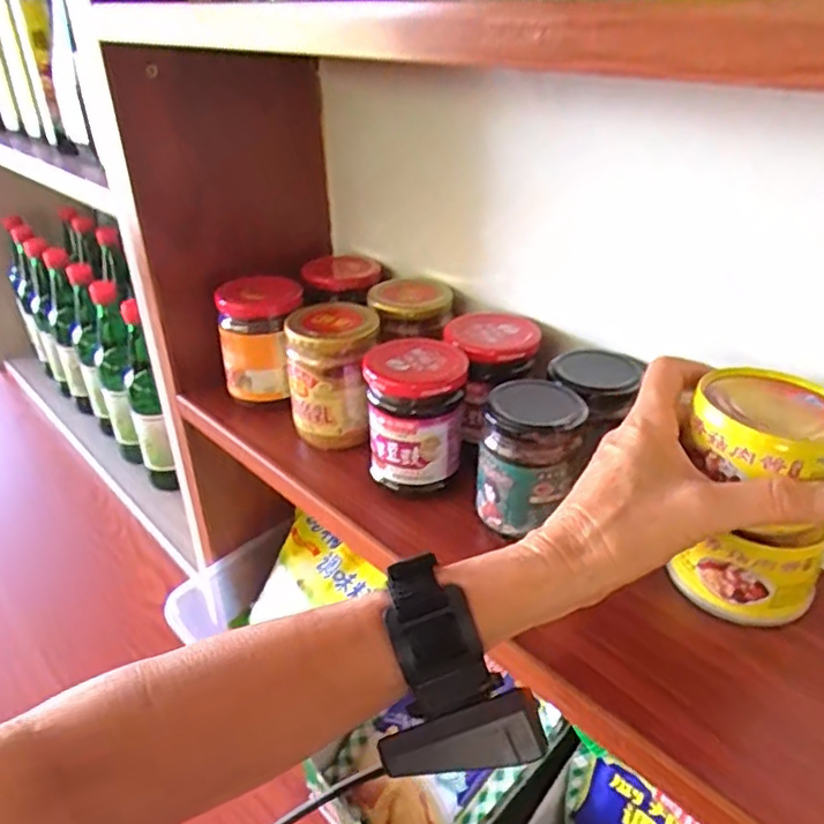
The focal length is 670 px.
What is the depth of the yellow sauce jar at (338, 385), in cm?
49.0
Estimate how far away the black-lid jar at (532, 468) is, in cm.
39.6
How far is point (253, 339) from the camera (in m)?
0.506
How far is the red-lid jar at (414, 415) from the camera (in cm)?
44.2
